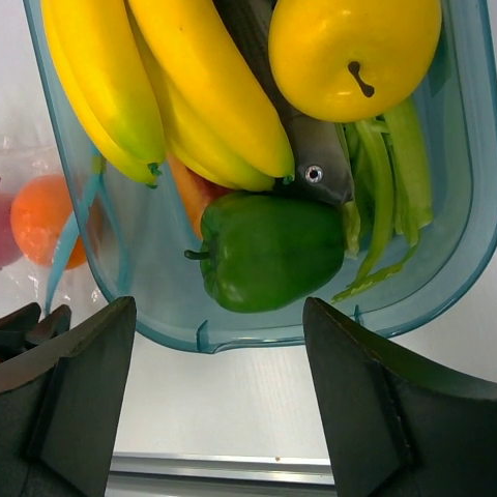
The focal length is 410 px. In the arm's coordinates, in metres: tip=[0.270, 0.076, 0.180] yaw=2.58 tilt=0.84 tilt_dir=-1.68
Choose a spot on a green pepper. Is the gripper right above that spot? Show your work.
Green pepper: pixel (272, 249)
Where the gripper would land: (292, 264)
Offset right in the picture ≈ -0.010 m
Offset up in the picture ≈ 0.009 m
Picture right, in the arm's axes = (cos(yaw), sin(yaw)) = (cos(2.58), sin(2.58)) = (-0.846, 0.533)
Picture up, in the arm's axes = (-sin(yaw), cos(yaw)) = (-0.533, -0.846)
Move = offset right × picture right + offset up × picture up = -0.010 × (-0.846, 0.533) + 0.009 × (-0.533, -0.846) = (0.004, -0.013) m
Target = tip + move = (0.270, 0.076) + (0.004, -0.013) = (0.274, 0.063) m
Length of the move = √(0.004² + (-0.013)²) = 0.014 m
Lined up (within 0.02 m)? 0.014 < 0.02, so yes
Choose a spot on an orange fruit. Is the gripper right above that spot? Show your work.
Orange fruit: pixel (42, 207)
Where the gripper would land: (292, 264)
Offset right in the picture ≈ -0.213 m
Offset up in the picture ≈ 0.032 m
Picture right, in the arm's axes = (cos(yaw), sin(yaw)) = (cos(2.58), sin(2.58)) = (-0.846, 0.533)
Picture up, in the arm's axes = (-sin(yaw), cos(yaw)) = (-0.533, -0.846)
Move = offset right × picture right + offset up × picture up = -0.213 × (-0.846, 0.533) + 0.032 × (-0.533, -0.846) = (0.163, -0.141) m
Target = tip + move = (0.270, 0.076) + (0.163, -0.141) = (0.433, -0.065) m
Length of the move = √(0.163² + (-0.141)²) = 0.216 m
Lined up (within 0.02 m)? 0.216 ≥ 0.02, so no
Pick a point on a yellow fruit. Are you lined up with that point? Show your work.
Yellow fruit: pixel (348, 59)
Where the gripper would land: (292, 264)
Offset right in the picture ≈ 0.032 m
Offset up in the picture ≈ 0.101 m
Picture right, in the arm's axes = (cos(yaw), sin(yaw)) = (cos(2.58), sin(2.58)) = (-0.846, 0.533)
Picture up, in the arm's axes = (-sin(yaw), cos(yaw)) = (-0.533, -0.846)
Move = offset right × picture right + offset up × picture up = 0.032 × (-0.846, 0.533) + 0.101 × (-0.533, -0.846) = (-0.081, -0.068) m
Target = tip + move = (0.270, 0.076) + (-0.081, -0.068) = (0.189, 0.008) m
Length of the move = √((-0.081)² + (-0.068)²) = 0.106 m
Lined up (within 0.02 m)? 0.106 ≥ 0.02, so no
